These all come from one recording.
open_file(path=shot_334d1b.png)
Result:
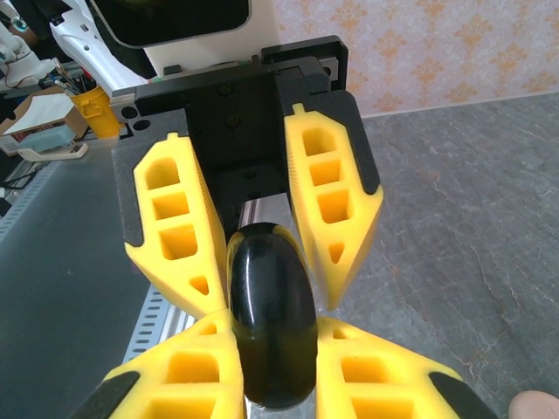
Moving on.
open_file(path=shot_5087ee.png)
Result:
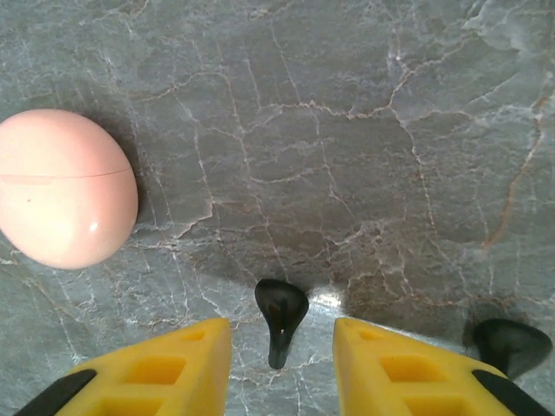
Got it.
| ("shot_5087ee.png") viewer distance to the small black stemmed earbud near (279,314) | 9.7 centimetres |
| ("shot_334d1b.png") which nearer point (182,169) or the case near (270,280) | the case near (270,280) |
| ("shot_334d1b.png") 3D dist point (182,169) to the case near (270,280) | 5.2 centimetres |
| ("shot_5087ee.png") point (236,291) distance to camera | 11.0 centimetres |
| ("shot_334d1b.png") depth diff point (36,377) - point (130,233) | 31.0 centimetres |
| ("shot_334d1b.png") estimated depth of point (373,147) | 58.0 centimetres |
